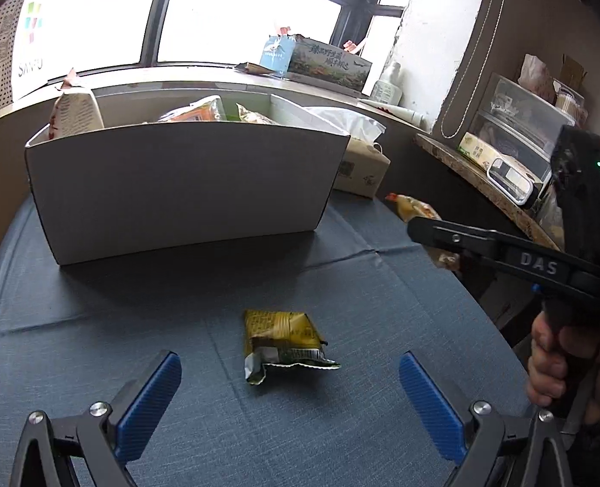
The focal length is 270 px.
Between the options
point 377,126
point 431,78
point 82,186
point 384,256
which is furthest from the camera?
point 431,78

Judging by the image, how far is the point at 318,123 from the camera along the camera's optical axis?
282 mm

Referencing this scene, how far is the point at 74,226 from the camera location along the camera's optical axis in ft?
0.52

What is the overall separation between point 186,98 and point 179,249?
232 millimetres

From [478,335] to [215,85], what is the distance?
1.694 feet

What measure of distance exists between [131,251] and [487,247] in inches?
11.13

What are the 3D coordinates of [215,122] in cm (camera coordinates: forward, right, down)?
(17.6, -6.2, -9.2)

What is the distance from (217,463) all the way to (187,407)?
4.0 centimetres

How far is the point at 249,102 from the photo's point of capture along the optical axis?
1.178 feet

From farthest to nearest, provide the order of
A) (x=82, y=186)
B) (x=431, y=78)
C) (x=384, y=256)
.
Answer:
(x=431, y=78)
(x=384, y=256)
(x=82, y=186)

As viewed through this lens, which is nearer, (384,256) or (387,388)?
(387,388)

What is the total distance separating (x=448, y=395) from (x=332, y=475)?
107 mm

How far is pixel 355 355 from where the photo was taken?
0.19m

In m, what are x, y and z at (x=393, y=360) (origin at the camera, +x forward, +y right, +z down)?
(0.199, 0.081, 0.097)

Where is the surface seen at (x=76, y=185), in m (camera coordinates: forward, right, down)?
(0.143, -0.166, -0.051)

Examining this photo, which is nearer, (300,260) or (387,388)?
(387,388)

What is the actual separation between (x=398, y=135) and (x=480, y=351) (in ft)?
1.80

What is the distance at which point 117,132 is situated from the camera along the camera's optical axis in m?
0.14

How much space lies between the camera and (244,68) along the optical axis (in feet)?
2.02

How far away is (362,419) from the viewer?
15.2 centimetres

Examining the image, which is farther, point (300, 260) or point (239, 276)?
point (300, 260)

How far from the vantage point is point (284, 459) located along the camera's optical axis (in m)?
0.12

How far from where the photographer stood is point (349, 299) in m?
0.24
